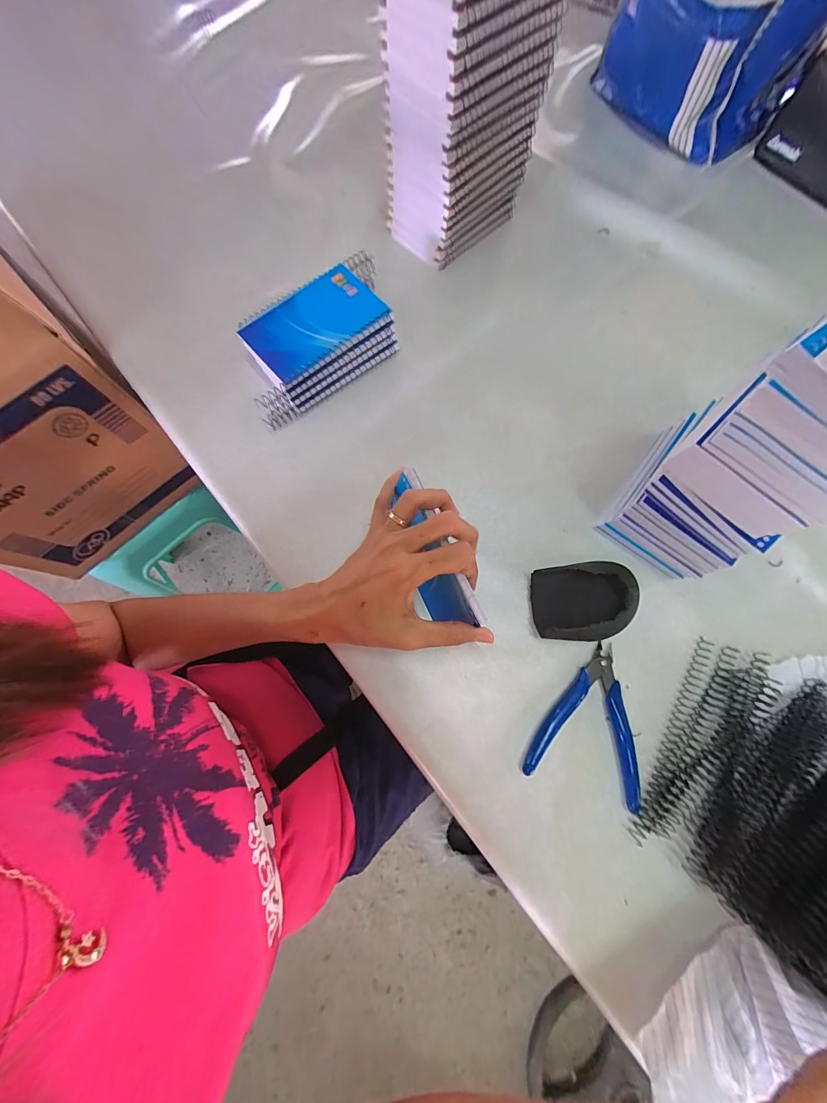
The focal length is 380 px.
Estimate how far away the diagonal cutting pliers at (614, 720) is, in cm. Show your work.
Opposite edges: (598, 644), (635, 814)
True size parallel to the image plane ≈ 14.1 cm
Size in the image = sqrt((635 - 598)^2 + (814 - 644)^2) = 174 px
Depth = focal length * true size / size in the image = 380 * 14.1 / 174 = 30.8 cm
